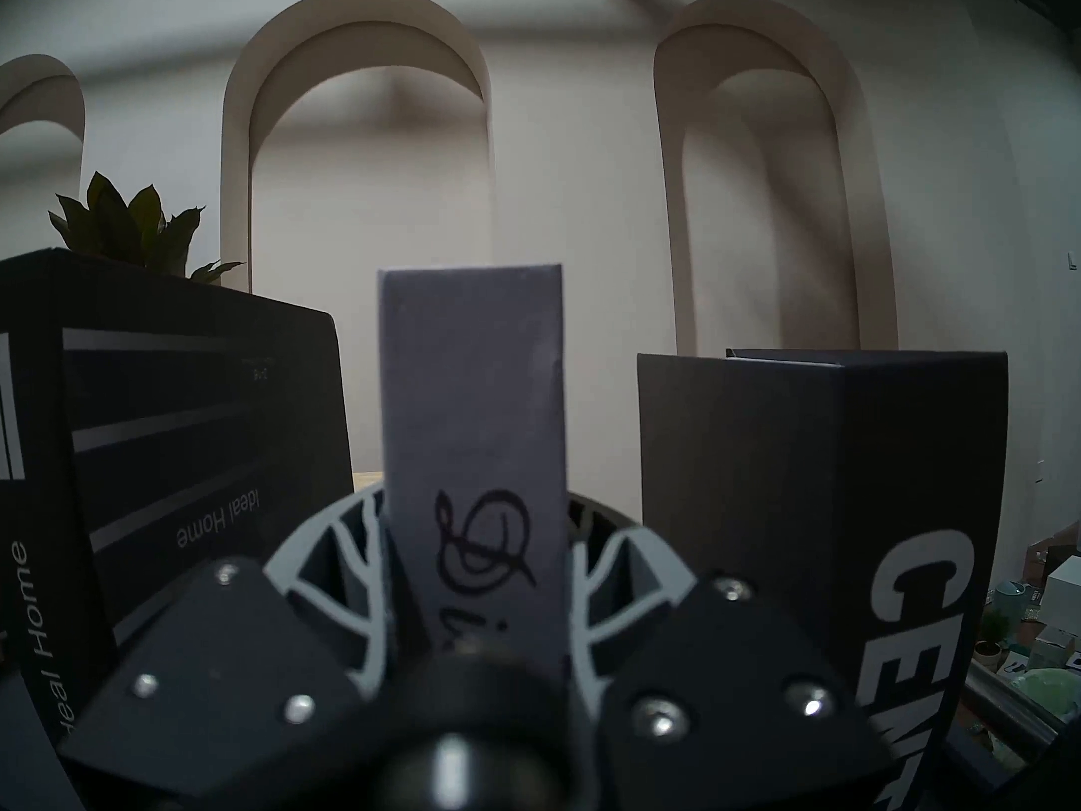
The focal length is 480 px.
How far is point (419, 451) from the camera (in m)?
0.09
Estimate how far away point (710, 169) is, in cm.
157.7
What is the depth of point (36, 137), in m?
1.48
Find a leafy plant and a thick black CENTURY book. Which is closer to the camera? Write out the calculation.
Leafy plant: at (134, 234), depth ~ 109.0 cm
Thick black CENTURY book: at (152, 426), depth ~ 10.6 cm
Depths: 10.6 < 109.0
Answer: thick black CENTURY book
